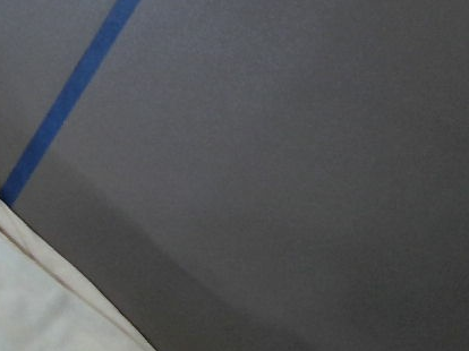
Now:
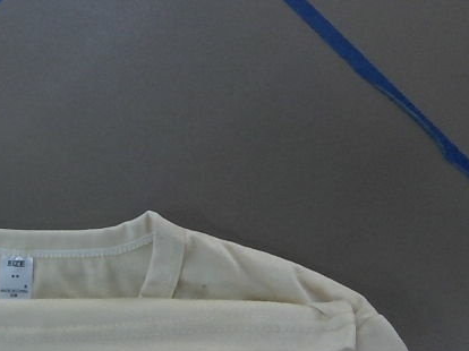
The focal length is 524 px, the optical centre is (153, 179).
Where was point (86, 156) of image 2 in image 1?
[280, 288]
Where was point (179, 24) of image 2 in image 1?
[377, 26]
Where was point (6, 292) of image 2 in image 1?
out of view
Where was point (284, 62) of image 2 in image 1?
out of view
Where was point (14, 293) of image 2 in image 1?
out of view
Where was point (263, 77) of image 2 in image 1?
out of view
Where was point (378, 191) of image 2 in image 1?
out of view
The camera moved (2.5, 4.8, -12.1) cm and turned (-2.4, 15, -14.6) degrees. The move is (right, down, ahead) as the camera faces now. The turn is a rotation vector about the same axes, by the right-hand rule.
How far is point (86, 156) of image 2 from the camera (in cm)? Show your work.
Match in image 1: (280, 288)
Lens distortion: small
With the camera's turn undone = (280, 288) rotated by (2.4, -15, 14.6) degrees = (114, 274)
Disparity in y = 274 - 156 = 118 px
Pixels from centre = 274 - 179 = 95 px
Depth = (focal length * move down - pixels from centre * move ahead) / disparity = (524 * 4.8 - 95 * (-12.1)) / 118 = (2515.2 - (-1149.5)) / 118 = 3664.7 / 118 = 31.1 cm
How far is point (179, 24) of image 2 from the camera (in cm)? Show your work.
Match in image 1: (377, 26)
Lens distortion: small
With the camera's turn undone = (377, 26) rotated by (2.4, -15, 14.6) degrees = (262, 56)
Disparity in x = 262 - 179 = 83 px
Pixels from centre = 262 - 153 = 109 px
Depth = (focal length * move right - pixels from centre * move ahead) / disparity = (524 * 2.5 - 109 * (-12.1)) / 83 = (1310 - (-1318.9)) / 83 = 2628.9 / 83 = 31.7 cm
